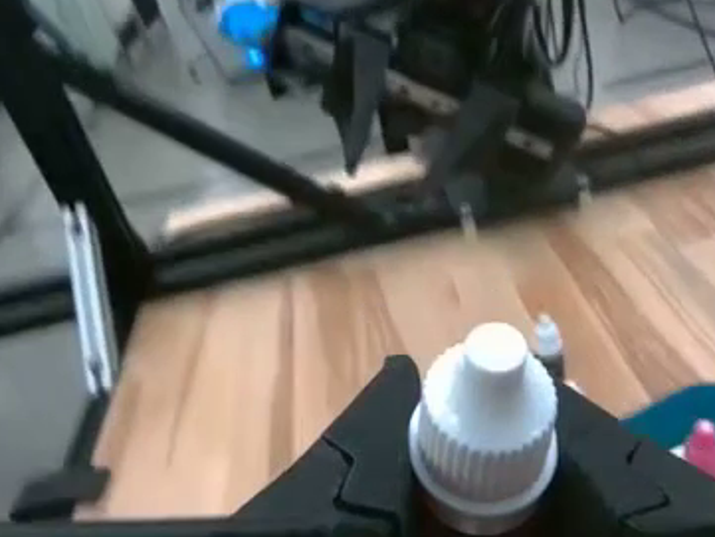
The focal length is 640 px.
The depth of the white-capped food coloring bottle at (486, 430) is 67 millimetres.
The range from the camera to point (8, 429) is 1833 millimetres.
The depth of point (234, 530) is 36 millimetres.
The estimated depth of point (484, 478) from the camera is 69 millimetres.
The nearer to the camera, of point (698, 329) and point (442, 264), is point (698, 329).
